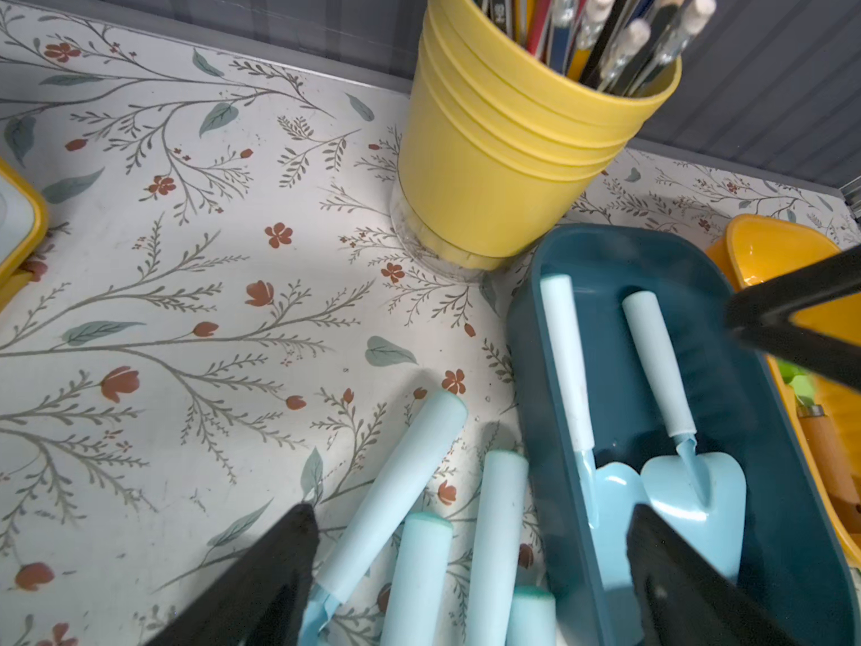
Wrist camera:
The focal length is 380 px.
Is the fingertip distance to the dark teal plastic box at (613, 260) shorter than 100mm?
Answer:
no
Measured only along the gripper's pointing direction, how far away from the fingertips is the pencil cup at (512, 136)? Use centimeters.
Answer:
around 10.7cm
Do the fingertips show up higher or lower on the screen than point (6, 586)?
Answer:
higher
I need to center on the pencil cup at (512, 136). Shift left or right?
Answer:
right
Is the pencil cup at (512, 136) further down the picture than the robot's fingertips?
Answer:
no
